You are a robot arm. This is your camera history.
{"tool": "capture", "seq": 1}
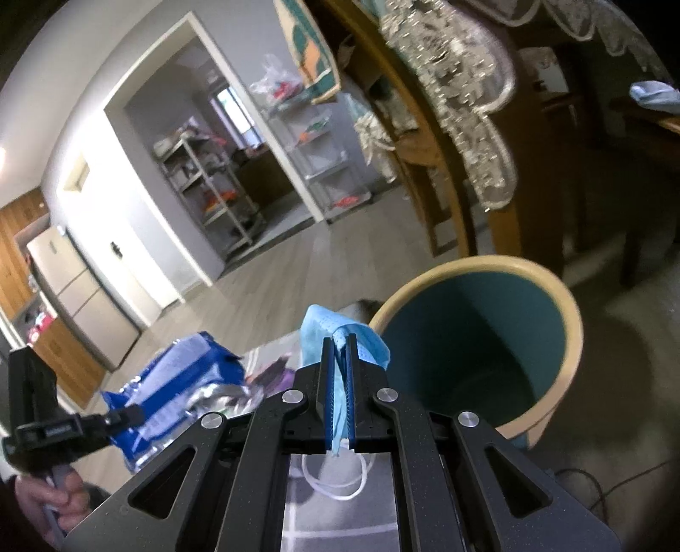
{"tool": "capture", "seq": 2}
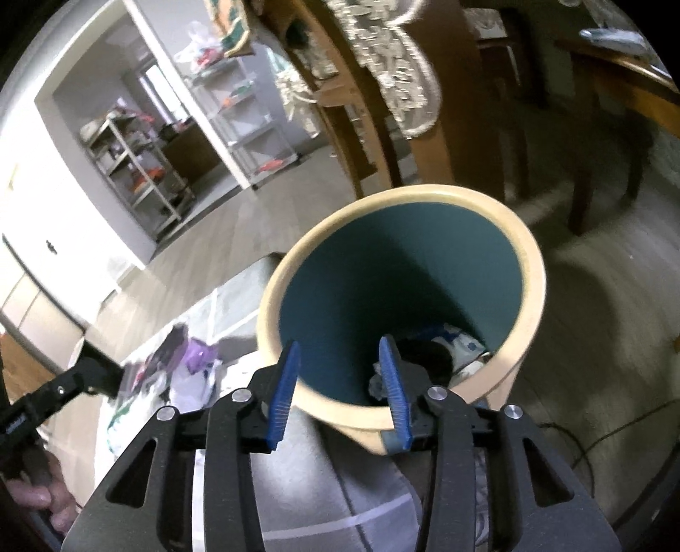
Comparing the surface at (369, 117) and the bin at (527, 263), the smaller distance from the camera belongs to the bin at (527, 263).
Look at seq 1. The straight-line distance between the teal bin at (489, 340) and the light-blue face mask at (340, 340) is 379 mm.
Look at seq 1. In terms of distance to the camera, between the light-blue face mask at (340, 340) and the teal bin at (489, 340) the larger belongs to the teal bin.
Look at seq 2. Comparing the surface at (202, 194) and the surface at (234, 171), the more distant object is the surface at (202, 194).
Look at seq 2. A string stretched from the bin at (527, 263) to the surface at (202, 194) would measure 2787 mm.
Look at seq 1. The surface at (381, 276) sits 932 mm from the camera.
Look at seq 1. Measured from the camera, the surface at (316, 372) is 92 mm away.
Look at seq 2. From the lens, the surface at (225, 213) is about 1460 mm away.
